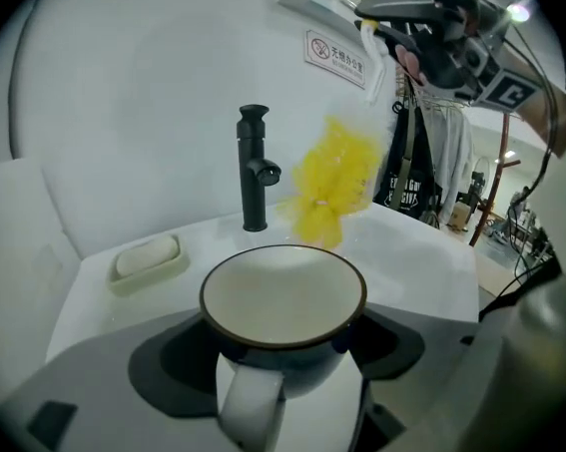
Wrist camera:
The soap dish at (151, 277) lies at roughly 0.15 m from the camera.
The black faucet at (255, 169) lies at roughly 0.16 m from the camera.
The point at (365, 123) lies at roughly 0.43 m from the camera.
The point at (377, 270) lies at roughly 0.20 m from the camera.
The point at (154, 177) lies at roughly 0.22 m from the camera.
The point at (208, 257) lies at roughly 0.20 m from the camera.
